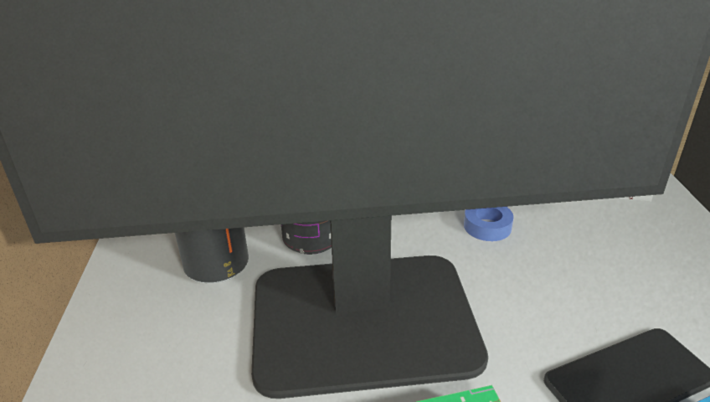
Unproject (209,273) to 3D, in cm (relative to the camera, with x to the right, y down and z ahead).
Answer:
(-15.7, 7.8, 63.1)

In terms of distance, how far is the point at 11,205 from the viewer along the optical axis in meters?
0.520

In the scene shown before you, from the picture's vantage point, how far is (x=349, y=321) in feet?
1.905

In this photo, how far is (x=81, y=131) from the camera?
441 millimetres

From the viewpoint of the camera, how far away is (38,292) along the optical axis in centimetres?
56.1

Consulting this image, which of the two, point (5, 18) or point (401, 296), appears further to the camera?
point (401, 296)

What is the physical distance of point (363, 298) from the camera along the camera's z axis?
22.96 inches

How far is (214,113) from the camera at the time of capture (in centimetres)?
44.5

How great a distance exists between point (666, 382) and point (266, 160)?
0.398 m

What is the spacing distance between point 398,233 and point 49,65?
0.427 metres

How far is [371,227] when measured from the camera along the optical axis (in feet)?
1.753

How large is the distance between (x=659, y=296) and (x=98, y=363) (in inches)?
22.43

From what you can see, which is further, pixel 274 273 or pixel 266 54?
pixel 274 273

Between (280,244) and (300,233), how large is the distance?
0.172ft

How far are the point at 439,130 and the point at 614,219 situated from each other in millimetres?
371

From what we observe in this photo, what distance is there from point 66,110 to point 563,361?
476 mm

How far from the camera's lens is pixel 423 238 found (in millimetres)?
705

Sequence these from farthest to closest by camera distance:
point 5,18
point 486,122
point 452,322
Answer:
point 452,322
point 486,122
point 5,18

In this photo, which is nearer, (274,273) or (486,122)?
(486,122)

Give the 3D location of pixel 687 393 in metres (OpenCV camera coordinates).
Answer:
(0.289, 0.167, 0.507)

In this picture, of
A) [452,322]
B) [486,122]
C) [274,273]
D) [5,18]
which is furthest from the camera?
[274,273]

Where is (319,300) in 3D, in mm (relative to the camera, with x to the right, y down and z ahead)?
(-37, 103, 606)

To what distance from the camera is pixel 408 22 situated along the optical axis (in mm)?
421
